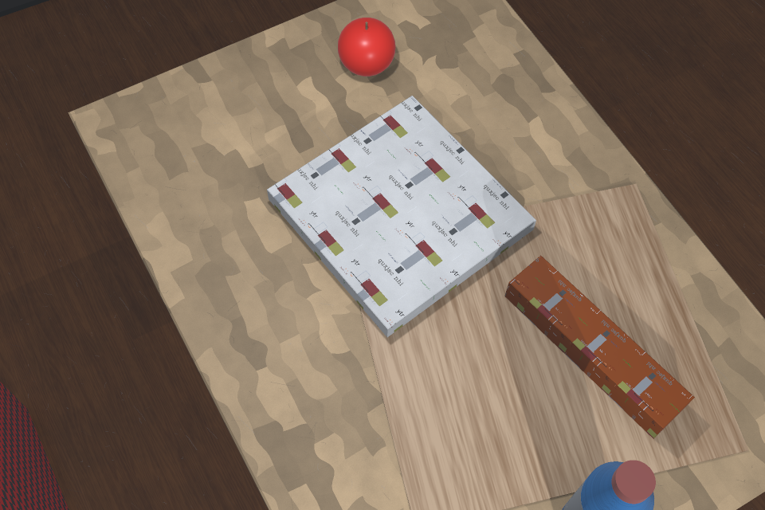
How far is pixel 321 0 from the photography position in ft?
6.637

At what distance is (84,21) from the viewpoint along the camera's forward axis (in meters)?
1.987

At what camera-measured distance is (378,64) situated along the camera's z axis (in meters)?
1.051

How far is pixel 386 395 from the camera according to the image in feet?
2.986

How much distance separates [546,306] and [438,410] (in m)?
0.145

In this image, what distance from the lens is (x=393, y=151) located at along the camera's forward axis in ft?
3.322

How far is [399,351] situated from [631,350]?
22.1 cm

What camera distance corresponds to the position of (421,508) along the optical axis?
33.92 inches

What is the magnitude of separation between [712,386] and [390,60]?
486 mm

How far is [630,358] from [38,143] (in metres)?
1.349

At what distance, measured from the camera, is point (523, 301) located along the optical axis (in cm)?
93.2

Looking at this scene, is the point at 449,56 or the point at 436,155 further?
the point at 449,56

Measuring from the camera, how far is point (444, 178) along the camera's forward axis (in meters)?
0.998

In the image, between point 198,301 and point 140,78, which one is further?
point 140,78

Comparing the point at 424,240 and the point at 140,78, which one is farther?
the point at 140,78

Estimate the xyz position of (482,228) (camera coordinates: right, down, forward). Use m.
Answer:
(0.102, -0.027, 0.971)

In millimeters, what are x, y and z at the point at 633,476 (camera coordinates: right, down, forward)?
(188, 166, 712)
